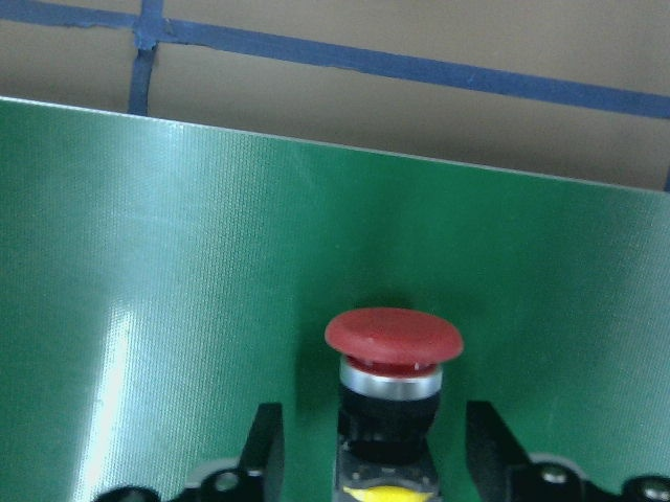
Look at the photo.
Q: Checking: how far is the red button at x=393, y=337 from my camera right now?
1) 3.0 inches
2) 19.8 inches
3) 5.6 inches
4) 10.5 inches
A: 3)
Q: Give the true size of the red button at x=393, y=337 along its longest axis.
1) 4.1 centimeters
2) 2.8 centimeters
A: 1)
